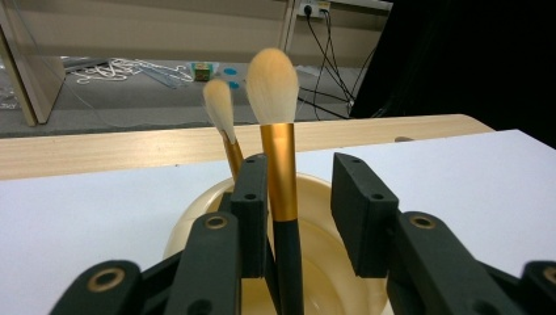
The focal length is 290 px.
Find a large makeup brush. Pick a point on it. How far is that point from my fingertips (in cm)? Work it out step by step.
Where the fingertips would meet: pixel (301, 176), depth ≈ 11.4 cm
Large makeup brush: pixel (273, 85), depth ≈ 12.9 cm
Ahead = object depth - fingertip depth = 12.9 - 11.4 = 1.5 cm
Right of the fingertips ≈ -1.2 cm
Down from the fingertips ≈ -4.0 cm
Total distance = sqrt(ahead^2 + right^2 + down^2) = sqrt(1.5^2 + (-1.2)^2 + (-4.0)^2) = 4.4 cm
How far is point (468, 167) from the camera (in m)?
0.385
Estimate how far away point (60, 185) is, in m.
0.241
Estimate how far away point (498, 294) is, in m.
0.047
